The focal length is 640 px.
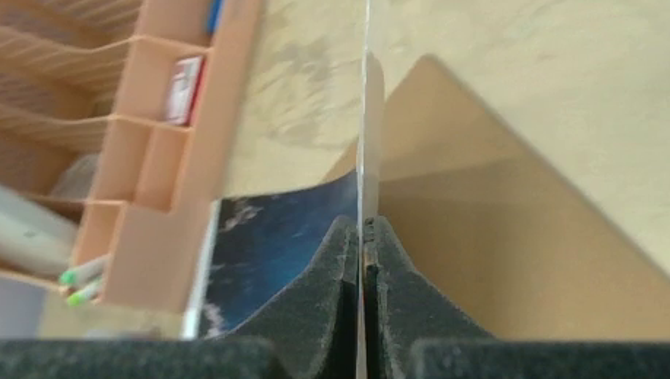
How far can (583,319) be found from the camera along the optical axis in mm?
336

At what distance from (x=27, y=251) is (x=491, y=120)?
46.9cm

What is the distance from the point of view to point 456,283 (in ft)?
1.298

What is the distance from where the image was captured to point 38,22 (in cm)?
76.1

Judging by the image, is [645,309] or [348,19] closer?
[645,309]

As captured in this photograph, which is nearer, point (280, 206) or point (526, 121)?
point (526, 121)

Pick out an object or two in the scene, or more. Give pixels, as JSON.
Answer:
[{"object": "thin clear sheet", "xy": [375, 24]}]

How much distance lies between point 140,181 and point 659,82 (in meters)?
0.427

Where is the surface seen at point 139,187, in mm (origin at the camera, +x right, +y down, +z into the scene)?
(-173, -2, 574)

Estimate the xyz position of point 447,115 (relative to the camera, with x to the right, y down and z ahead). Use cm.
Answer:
(7.8, -5.1, 43.6)

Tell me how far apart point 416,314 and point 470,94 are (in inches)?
14.09

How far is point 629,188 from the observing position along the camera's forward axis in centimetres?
33.8

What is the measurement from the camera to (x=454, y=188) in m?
0.415

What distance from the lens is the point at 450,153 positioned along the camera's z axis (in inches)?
16.76

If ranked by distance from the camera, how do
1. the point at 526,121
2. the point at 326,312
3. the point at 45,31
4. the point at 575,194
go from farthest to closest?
the point at 45,31
the point at 526,121
the point at 575,194
the point at 326,312

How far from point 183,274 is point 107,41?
34.8cm

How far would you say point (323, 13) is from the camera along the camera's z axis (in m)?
0.564

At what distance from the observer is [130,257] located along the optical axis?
0.538m
